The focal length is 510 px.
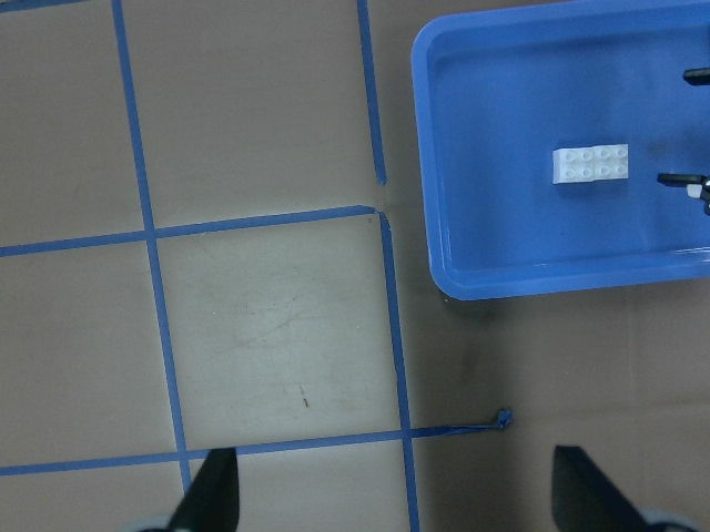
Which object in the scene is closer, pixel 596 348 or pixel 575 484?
pixel 575 484

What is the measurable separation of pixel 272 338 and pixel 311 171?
17.7 cm

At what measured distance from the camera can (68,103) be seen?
1.695 feet

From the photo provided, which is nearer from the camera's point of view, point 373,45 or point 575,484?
point 575,484

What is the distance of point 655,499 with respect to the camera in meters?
0.544

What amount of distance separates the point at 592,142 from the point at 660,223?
0.107 metres

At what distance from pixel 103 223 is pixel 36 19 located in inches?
8.32

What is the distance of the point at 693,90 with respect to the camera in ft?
1.642

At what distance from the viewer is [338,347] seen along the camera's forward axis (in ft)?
1.757

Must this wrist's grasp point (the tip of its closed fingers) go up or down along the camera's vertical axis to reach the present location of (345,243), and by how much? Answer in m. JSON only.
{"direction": "up", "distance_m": 0.083}

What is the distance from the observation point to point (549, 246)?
519 millimetres

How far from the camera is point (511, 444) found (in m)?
0.542

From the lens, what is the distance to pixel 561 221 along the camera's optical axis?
0.516 metres

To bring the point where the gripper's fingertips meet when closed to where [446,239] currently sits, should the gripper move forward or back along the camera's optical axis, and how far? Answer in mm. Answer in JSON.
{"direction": "forward", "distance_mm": 356}

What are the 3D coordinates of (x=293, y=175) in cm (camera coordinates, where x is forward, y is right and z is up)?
(51.9, -6.5, 9.3)

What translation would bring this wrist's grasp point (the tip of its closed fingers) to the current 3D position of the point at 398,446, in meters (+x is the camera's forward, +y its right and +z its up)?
(0.384, 0.031, -0.131)

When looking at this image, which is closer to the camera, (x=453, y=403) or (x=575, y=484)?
(x=575, y=484)

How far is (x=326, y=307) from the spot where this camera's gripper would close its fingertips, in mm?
374

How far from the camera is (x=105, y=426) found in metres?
0.550

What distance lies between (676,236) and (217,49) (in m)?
0.493

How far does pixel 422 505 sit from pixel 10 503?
451mm

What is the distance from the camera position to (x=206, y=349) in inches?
21.22

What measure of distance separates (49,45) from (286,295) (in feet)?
1.127

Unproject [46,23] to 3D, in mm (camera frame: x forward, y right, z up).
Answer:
(509, -310, 244)

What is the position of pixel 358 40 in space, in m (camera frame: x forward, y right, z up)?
(0.504, 0.001, 0.223)
